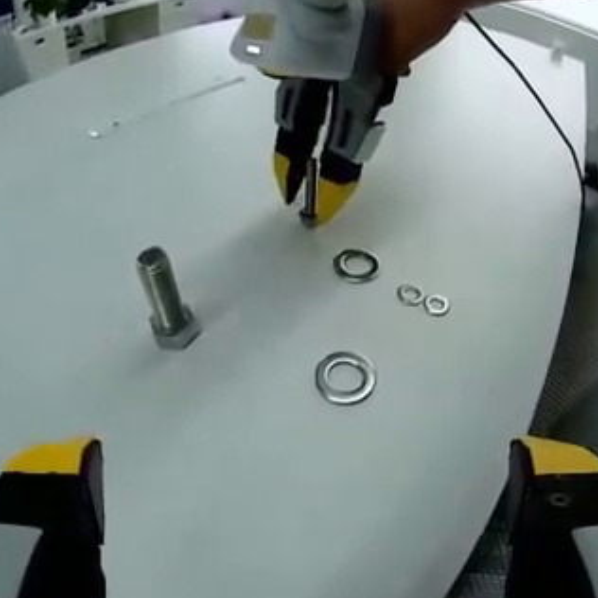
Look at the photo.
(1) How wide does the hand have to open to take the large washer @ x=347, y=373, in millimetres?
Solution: 37 mm
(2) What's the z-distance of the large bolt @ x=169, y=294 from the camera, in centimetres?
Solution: 22.5 cm
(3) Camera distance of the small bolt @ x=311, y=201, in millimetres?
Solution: 328 mm
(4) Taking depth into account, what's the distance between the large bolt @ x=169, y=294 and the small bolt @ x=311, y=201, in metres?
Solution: 0.152 m
